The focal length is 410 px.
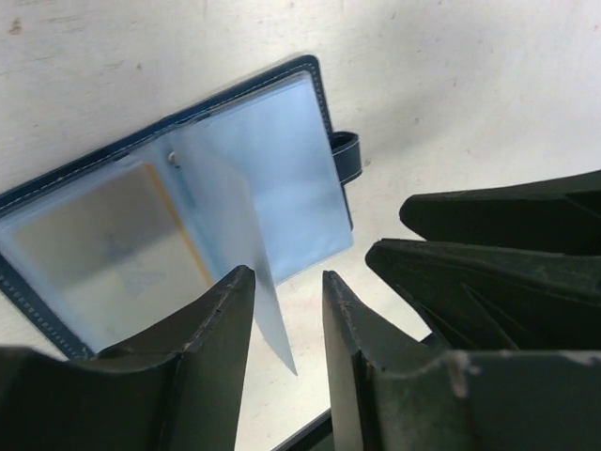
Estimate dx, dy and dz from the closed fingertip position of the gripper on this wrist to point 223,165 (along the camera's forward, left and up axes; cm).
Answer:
(2.3, 2.7, 4.4)

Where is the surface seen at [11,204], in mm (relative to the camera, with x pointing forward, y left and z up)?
(144, 103, 8)

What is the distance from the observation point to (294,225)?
0.21 meters

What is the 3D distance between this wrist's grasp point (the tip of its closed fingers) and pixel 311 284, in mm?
105

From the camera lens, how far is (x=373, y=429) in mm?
60

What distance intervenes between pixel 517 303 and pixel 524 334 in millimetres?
13

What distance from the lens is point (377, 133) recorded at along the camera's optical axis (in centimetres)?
23.7

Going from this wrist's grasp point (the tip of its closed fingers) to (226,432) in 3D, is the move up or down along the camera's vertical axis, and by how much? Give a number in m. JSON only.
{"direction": "down", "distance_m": 0.040}

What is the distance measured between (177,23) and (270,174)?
72mm

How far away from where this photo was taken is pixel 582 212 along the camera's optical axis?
140 millimetres

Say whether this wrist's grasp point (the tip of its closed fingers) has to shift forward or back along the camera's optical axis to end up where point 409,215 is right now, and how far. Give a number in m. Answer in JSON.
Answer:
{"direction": "forward", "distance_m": 0.031}

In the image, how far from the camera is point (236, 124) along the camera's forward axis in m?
0.17

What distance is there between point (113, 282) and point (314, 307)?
0.435 ft

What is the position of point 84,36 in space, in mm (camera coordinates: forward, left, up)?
(138, 74, 65)

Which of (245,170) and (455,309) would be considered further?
(245,170)

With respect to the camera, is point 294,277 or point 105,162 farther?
point 294,277

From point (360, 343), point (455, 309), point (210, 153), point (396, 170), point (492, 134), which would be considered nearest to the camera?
point (360, 343)

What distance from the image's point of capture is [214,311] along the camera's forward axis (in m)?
0.10

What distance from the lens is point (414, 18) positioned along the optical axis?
0.723 feet

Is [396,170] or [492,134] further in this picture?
[492,134]

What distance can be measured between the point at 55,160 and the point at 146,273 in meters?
0.06

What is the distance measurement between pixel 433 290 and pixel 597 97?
37.3 cm

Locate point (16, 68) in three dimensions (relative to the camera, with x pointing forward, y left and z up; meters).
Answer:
(0.131, 0.092, 0.051)

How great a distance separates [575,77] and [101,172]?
384 mm

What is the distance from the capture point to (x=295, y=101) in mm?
181

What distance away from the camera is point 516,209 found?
152 millimetres

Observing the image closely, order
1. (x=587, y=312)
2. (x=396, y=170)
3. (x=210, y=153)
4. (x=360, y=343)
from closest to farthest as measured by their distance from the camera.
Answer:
1. (x=360, y=343)
2. (x=587, y=312)
3. (x=210, y=153)
4. (x=396, y=170)
